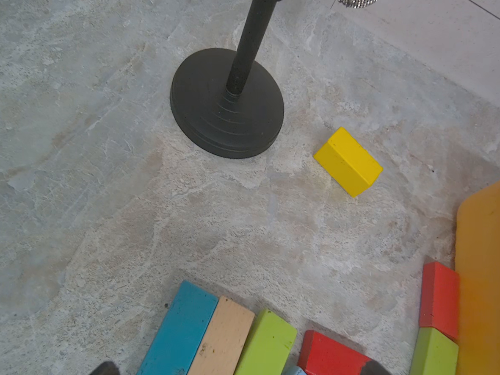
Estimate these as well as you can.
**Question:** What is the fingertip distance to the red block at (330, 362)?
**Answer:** Looks like 5.6 in.

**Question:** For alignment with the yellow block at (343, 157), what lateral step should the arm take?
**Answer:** My estimate is 3.7 in right.

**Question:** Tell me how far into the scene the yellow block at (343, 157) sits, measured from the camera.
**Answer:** Its depth is about 10.3 in.

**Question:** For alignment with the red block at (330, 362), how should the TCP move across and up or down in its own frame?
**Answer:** Move the gripper 2.6 in right and 4.0 in down.

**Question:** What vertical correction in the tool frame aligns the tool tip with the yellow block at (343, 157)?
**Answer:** Estimate: 0.3 in up.

